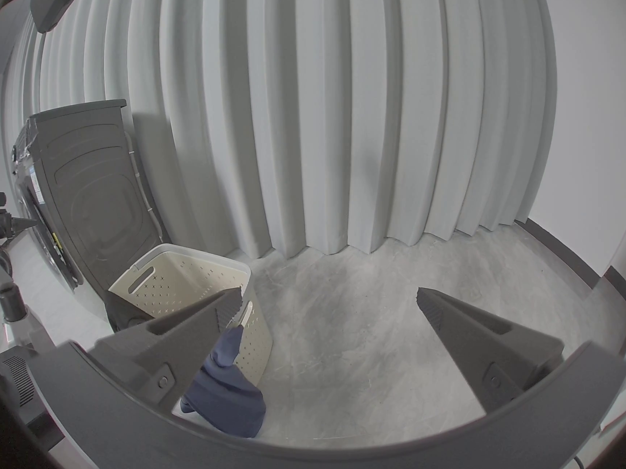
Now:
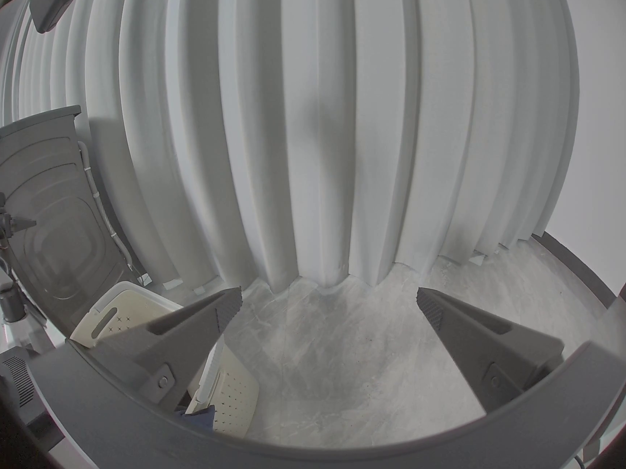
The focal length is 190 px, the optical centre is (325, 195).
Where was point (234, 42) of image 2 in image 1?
[263, 60]
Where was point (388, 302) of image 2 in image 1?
[381, 268]
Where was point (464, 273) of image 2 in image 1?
[449, 249]
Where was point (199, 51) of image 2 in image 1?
[234, 65]
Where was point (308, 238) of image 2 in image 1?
[315, 212]
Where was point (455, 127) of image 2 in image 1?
[430, 123]
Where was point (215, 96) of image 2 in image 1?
[246, 99]
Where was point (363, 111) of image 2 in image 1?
[357, 112]
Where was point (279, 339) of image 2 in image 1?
[290, 295]
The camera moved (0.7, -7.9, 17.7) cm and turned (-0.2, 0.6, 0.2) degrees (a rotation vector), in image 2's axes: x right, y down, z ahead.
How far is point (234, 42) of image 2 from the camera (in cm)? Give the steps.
Match in image 1: (263, 60)
Lens distortion: too large to triangulate
Depth by eye ~ 36.1 cm
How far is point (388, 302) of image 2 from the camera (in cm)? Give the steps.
Match in image 1: (381, 268)
Lens distortion: too large to triangulate
Depth by eye ~ 66.0 cm
